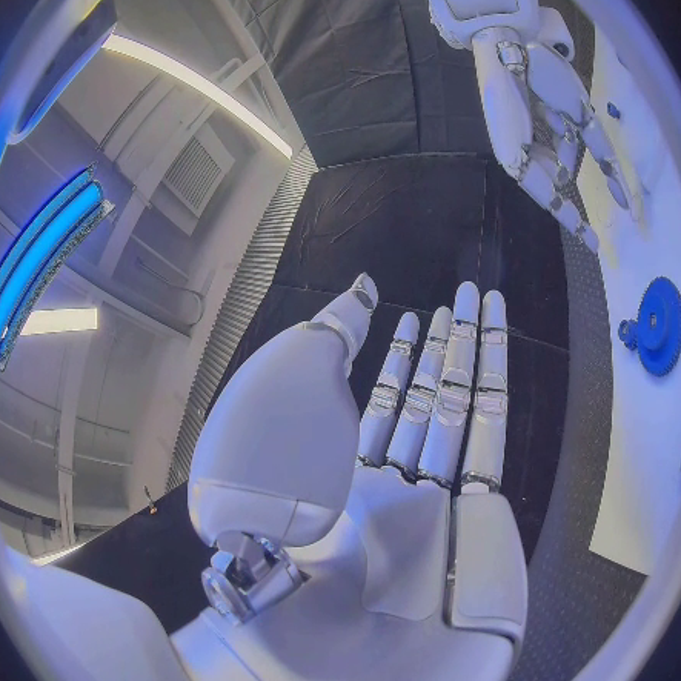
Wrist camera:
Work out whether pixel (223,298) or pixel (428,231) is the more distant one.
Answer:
pixel (223,298)
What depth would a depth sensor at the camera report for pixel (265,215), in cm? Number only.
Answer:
160.5
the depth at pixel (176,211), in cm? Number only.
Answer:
140.6
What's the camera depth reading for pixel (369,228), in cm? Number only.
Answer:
96.3
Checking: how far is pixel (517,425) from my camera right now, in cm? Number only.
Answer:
51.2
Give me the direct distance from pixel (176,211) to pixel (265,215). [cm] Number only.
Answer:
86.6
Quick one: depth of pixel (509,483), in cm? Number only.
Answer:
46.0
